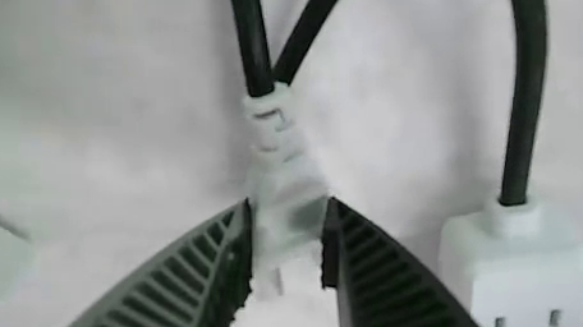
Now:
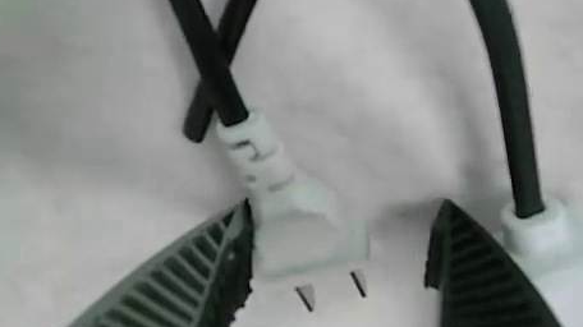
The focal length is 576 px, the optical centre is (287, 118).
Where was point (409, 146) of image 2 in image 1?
[468, 136]
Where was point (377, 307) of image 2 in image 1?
hidden
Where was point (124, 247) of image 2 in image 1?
[188, 216]
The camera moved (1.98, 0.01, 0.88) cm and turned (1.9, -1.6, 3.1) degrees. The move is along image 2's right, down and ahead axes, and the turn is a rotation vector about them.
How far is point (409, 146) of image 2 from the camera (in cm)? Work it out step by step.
Same point in image 1: (468, 136)
Lens distortion: small
With the camera's turn undone = (468, 136) rotated by (-1.9, 1.6, -3.1) degrees = (487, 145)
Disparity in x = 487 - 409 = 78 px
Pixels from centre = 487 - 287 = 200 px
Depth = (focal length × move right - pixels from centre × move ahead) / disparity = (576 × 1.98 - 200 × 0.88) / 78 = (1140.48 - 176) / 78 = 964.48 / 78 = 12.4 cm
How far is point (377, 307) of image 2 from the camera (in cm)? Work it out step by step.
Same point in image 1: hidden, so can't triangulate
Estimated depth ≈ 15.0 cm
